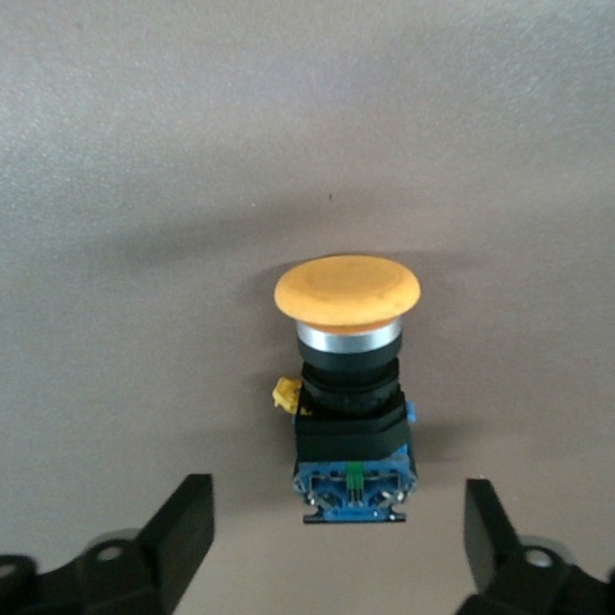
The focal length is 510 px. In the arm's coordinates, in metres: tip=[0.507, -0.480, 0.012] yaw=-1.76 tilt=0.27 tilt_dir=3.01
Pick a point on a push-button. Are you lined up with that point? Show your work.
Push-button: pixel (347, 381)
Where the gripper would land: (338, 513)
Gap right in the image ~ 0.005 m
Gap up in the image ~ 0.051 m
Image right, in the arm's axes = (cos(yaw), sin(yaw)) = (cos(-1.76), sin(-1.76)) = (-0.188, -0.982)
Image up, in the arm's axes = (-sin(yaw), cos(yaw)) = (0.982, -0.188)
Move = gap right * image right + gap up * image up = 0.005 * (-0.188, -0.982) + 0.051 * (0.982, -0.188) = (0.049, -0.014) m
New position = tip + move = (0.507, -0.480) + (0.049, -0.014) = (0.556, -0.494) m
Length of the move = sqrt(0.049**2 + (-0.014)**2) = 0.051 m
Lined up (within 0.02 m)? 0.051 >= 0.02, so no
